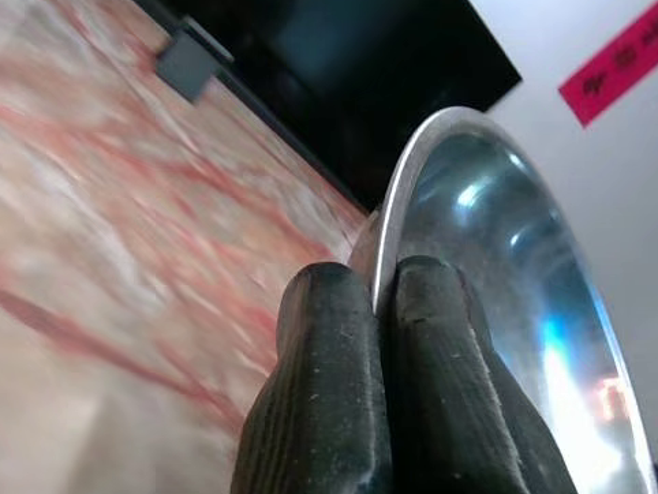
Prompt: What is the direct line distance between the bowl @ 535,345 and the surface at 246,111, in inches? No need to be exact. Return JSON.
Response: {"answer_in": 31}

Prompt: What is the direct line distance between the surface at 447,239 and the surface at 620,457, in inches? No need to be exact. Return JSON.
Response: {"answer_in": 4}

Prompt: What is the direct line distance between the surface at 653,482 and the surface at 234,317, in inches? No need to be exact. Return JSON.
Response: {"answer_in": 11}

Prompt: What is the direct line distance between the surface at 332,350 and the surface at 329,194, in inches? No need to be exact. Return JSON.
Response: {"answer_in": 35}

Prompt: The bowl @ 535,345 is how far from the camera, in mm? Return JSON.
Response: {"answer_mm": 216}

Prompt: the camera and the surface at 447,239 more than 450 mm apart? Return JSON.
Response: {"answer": false}

